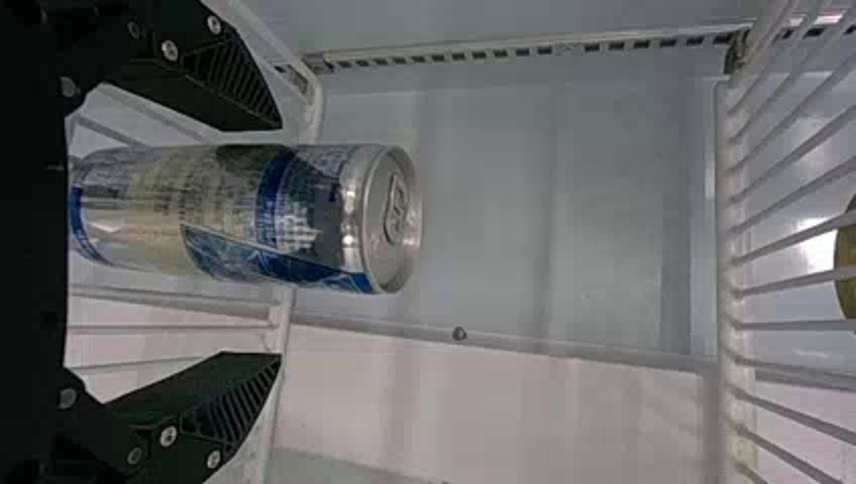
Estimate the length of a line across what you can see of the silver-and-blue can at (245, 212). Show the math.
Real size ≈ 4.8 cm
Edges: (245, 144), (245, 281)
Size in pixels = 281 - 144 = 137 px
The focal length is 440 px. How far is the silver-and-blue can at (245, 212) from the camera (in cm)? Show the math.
Depth = focal length * real size / size in pixels = 440 * 4.8 / 137 = 15.4 cm
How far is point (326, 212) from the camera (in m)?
0.133
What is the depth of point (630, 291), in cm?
27.7
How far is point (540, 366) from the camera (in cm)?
26.5
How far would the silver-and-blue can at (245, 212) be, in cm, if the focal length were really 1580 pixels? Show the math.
Depth = focal length * real size / size in pixels = 1580 * 4.8 / 137 = 55.4 cm
